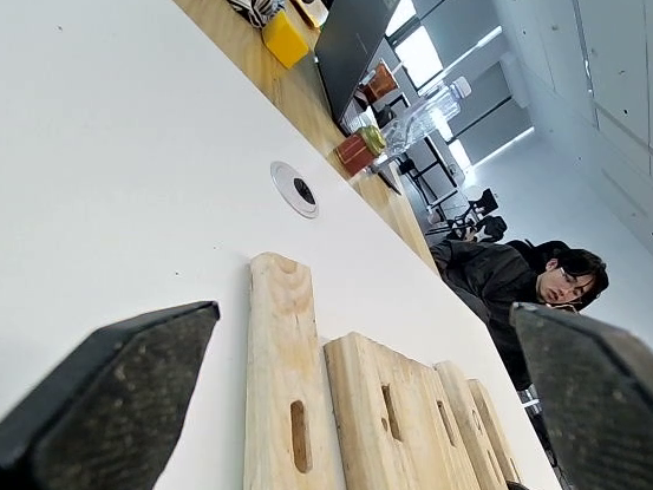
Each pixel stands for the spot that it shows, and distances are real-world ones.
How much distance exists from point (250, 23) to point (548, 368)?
2.001ft

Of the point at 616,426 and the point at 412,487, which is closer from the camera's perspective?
the point at 616,426

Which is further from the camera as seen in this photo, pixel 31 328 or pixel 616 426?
pixel 31 328

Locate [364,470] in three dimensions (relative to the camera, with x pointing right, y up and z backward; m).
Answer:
(0.021, -0.124, -0.186)

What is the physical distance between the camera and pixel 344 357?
23.0 centimetres

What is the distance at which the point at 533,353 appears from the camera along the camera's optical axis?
0.258 ft

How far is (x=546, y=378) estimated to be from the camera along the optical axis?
2.87 inches

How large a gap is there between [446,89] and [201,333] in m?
0.691

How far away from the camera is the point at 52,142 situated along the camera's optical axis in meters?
0.175

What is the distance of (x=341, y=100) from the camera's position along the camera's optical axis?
67.2cm

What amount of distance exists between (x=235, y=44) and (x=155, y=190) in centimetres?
32.3

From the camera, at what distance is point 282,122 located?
16.89 inches

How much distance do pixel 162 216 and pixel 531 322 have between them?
18.5 cm

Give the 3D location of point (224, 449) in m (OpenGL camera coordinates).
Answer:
(-0.044, -0.089, -0.153)

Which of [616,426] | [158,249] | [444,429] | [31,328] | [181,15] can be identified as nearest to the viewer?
[616,426]

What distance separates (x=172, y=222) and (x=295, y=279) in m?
0.075

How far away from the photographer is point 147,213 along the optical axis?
0.195 metres

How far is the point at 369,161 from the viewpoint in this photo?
59.6cm

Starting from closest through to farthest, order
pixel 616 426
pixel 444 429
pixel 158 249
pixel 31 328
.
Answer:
pixel 616 426
pixel 31 328
pixel 158 249
pixel 444 429

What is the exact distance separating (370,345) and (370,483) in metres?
0.084

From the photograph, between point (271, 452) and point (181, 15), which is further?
point (181, 15)

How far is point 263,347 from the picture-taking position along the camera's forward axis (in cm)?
17.5

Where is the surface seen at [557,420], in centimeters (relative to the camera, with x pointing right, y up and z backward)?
(4.8, -3.6, -6.7)
